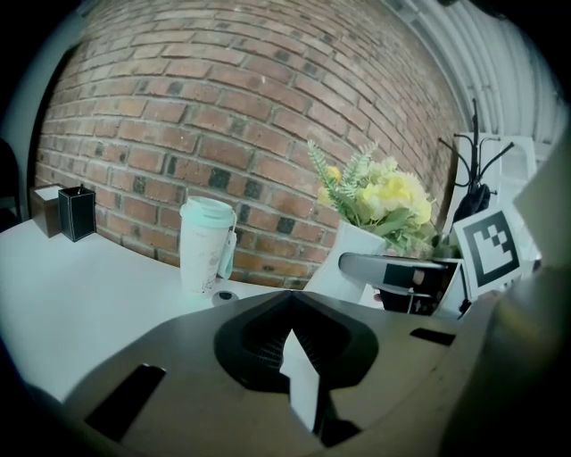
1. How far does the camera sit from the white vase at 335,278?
15.3 centimeters.
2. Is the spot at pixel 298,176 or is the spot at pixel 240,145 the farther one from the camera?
The spot at pixel 298,176.
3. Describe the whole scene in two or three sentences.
A white table stands in front of a brick wall, with a pale tumbler, a white vase of yellow flowers and small dark boxes on it. On the right are a black-and-white square marker and a dark stand with branching arms. Part of the gripper fills the bottom of the wide-angle view.
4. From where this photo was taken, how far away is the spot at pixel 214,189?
26.1 centimeters.
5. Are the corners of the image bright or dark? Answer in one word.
Dark
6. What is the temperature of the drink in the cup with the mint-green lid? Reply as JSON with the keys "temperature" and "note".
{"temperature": null, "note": "The photo can't show how hot or cold the contents are, or whether there is a drink inside at all."}
